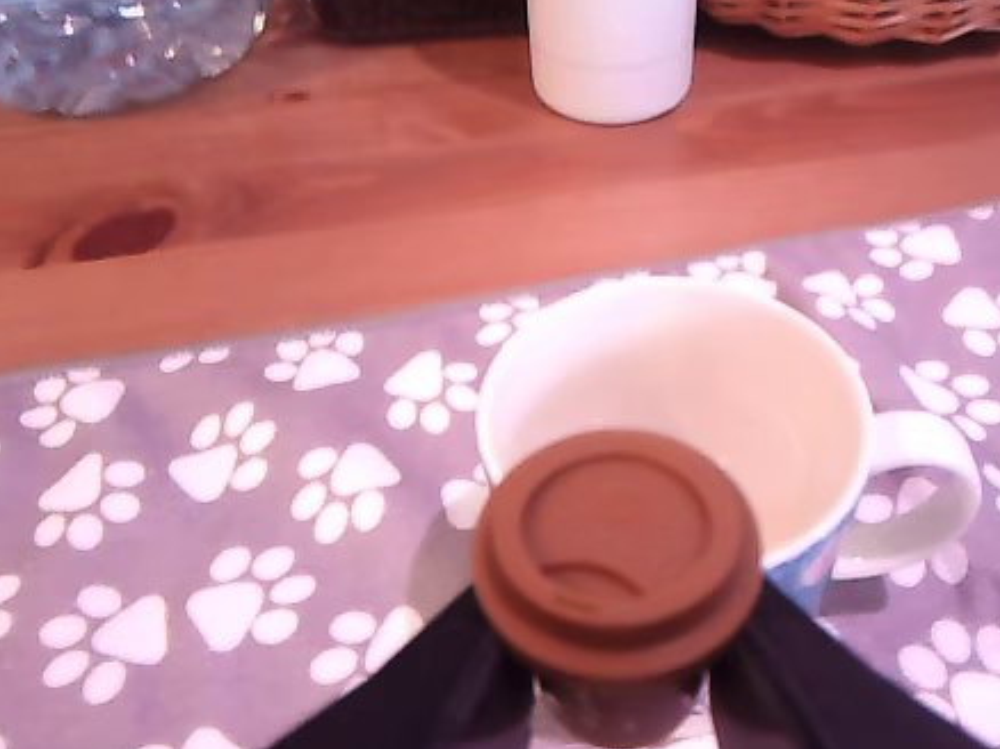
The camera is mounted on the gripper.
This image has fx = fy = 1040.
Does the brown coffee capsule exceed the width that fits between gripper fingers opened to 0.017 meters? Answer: yes
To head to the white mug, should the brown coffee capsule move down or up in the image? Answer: up
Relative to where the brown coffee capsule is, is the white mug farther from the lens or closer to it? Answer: farther
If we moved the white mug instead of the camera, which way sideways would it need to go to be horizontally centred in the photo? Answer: left
